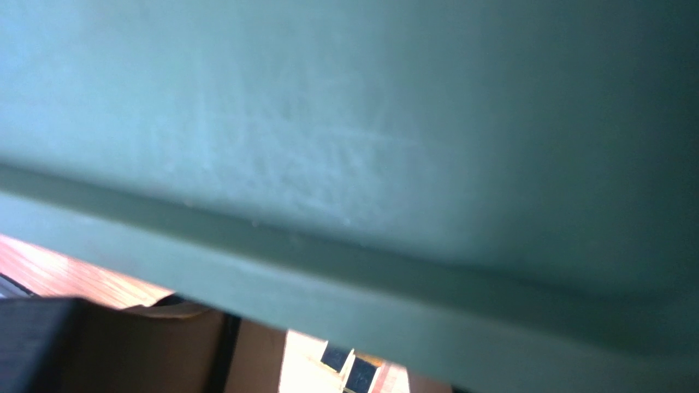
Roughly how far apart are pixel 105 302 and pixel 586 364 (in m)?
0.486

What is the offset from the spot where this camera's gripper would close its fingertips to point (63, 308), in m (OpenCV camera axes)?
(-0.027, -0.006, -0.116)

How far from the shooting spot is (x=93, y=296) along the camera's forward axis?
1.341 ft

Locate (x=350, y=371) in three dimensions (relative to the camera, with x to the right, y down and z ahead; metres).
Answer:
(0.005, 0.150, 0.298)

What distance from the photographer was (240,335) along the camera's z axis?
0.247 ft

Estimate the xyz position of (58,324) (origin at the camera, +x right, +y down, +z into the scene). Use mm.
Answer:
(-27, 12, 33)

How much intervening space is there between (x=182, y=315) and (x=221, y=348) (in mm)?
14

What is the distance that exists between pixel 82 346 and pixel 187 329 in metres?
0.017

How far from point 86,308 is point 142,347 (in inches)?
0.50

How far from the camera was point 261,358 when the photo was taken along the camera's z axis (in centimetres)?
9.4

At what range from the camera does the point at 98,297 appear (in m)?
0.406

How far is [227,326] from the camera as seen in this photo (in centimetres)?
6.8

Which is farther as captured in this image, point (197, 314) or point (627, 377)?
point (197, 314)

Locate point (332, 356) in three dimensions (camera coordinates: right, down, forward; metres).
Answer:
(-0.011, 0.140, 0.305)

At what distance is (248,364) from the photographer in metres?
0.081

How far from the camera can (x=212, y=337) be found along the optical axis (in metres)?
0.060

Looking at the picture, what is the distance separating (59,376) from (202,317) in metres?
0.025

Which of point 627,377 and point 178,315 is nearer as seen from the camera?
point 627,377

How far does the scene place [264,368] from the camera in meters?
0.096

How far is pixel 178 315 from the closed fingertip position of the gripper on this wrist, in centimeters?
10.1

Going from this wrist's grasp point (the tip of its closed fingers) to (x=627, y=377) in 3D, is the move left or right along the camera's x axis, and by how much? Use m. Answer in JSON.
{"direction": "right", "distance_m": 0.026}

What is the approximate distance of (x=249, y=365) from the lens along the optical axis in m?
0.082
